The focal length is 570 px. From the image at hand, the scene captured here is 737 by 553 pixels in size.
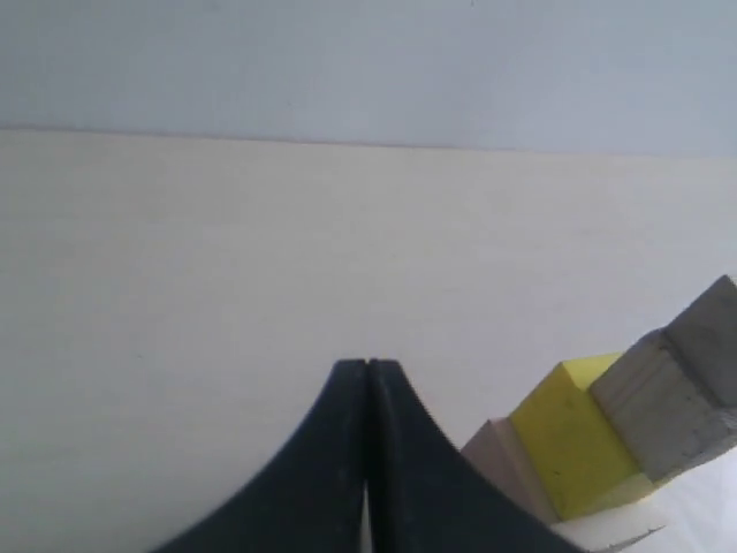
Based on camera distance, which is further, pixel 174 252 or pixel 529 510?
pixel 174 252

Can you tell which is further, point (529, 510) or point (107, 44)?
point (107, 44)

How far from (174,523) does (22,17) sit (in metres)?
0.356

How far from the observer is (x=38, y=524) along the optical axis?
29.4 centimetres

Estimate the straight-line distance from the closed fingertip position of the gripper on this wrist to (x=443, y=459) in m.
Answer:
0.041

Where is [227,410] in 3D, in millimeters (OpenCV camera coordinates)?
(-89, 103, 366)

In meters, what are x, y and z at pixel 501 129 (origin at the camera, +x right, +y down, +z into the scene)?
(0.160, -0.143, 0.671)

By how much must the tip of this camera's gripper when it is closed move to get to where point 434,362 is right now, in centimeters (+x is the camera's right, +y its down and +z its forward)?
(5.2, 5.6, 32.6)

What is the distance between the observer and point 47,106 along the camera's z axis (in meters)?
0.465

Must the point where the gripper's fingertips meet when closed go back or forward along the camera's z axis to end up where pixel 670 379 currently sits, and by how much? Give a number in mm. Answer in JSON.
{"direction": "forward", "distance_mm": 122}

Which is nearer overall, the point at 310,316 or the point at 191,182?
the point at 310,316

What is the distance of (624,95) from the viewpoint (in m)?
0.697

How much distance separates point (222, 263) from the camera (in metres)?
0.447

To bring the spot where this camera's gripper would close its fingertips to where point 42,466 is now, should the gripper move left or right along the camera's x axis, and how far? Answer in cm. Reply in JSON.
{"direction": "left", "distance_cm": 17.9}

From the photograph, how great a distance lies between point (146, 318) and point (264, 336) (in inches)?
3.20

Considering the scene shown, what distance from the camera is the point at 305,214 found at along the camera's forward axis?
51.5 centimetres

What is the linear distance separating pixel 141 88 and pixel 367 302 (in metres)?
0.262

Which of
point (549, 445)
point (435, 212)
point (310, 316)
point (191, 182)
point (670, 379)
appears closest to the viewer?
point (670, 379)

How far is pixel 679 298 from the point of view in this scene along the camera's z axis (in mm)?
607

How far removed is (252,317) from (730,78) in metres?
0.701

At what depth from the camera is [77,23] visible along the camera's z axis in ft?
1.381

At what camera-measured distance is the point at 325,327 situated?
1.430 feet

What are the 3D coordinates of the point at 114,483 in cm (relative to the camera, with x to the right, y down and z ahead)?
(-14.0, 12.9, 31.8)

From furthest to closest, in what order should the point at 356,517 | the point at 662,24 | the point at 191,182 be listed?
the point at 662,24, the point at 191,182, the point at 356,517

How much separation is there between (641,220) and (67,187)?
0.622 metres

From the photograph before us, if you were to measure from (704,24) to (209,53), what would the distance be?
0.549 meters

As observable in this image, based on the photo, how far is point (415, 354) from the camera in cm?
44.6
